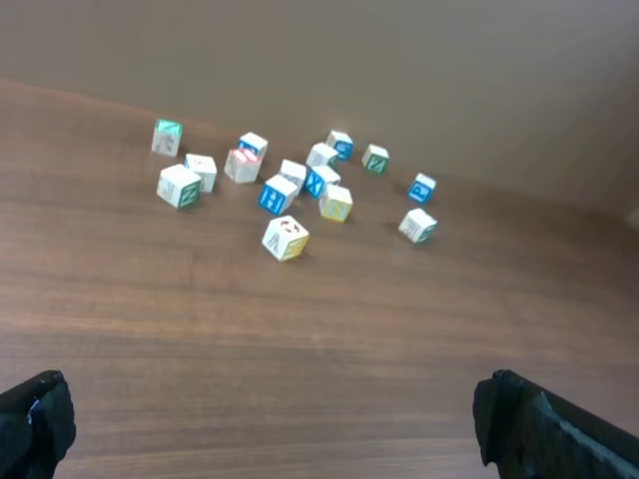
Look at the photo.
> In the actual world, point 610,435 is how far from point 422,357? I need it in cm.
I get 34.8cm.
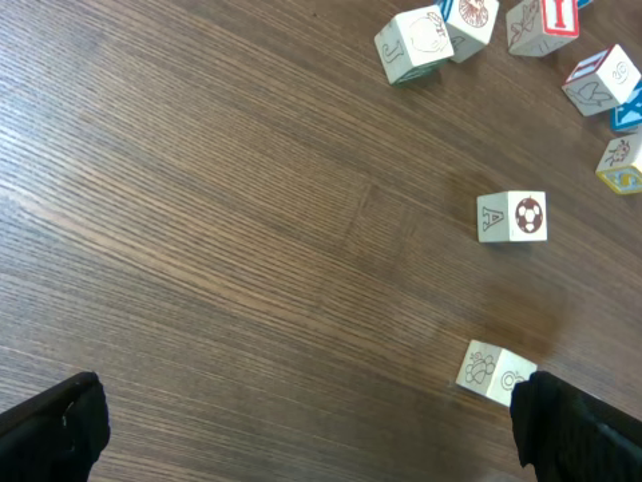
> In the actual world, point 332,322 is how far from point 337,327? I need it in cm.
I get 0.5cm.
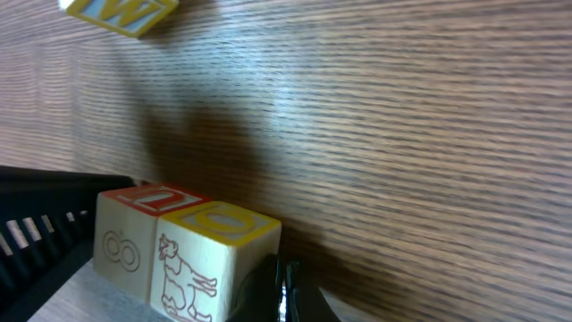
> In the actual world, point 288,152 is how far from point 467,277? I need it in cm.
I get 6.4cm.
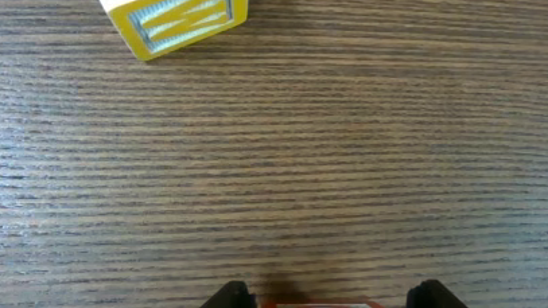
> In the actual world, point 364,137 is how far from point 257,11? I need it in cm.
I get 4.5cm.
